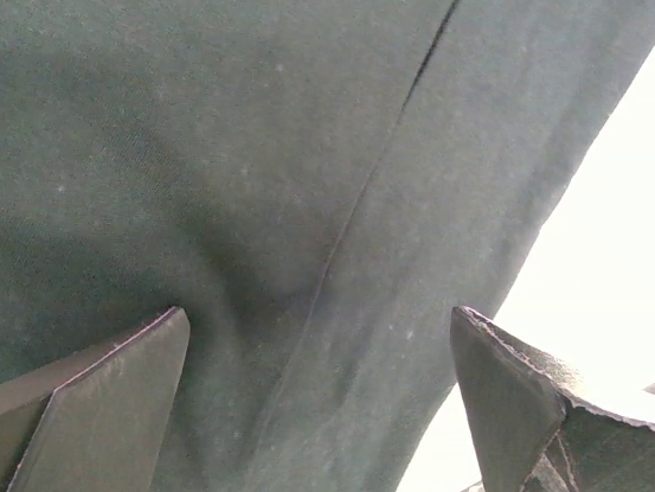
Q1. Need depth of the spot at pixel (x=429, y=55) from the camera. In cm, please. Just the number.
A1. 15.8

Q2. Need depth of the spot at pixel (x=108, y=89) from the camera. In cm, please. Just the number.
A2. 11.7

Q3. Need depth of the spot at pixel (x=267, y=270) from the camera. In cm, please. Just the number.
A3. 15.5

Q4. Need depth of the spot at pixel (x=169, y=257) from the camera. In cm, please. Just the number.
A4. 13.9

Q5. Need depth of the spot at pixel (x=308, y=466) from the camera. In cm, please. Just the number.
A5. 19.8

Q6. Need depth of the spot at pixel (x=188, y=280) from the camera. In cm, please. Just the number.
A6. 14.5

